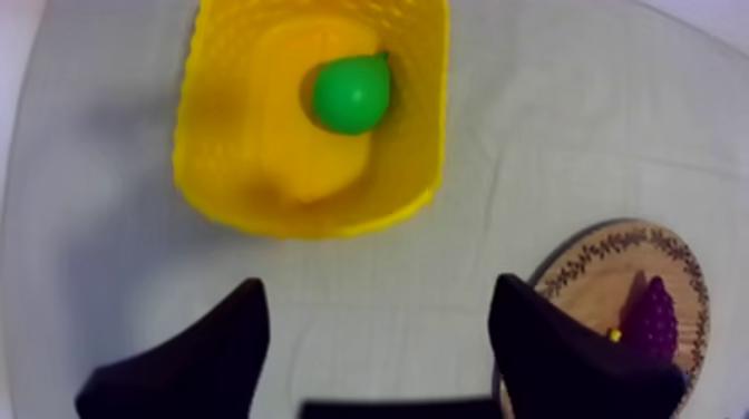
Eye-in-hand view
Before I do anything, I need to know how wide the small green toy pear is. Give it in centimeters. ~6.7 cm
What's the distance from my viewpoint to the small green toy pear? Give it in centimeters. ~34.4 cm
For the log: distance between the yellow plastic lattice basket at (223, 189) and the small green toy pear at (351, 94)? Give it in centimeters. ~12.8 cm
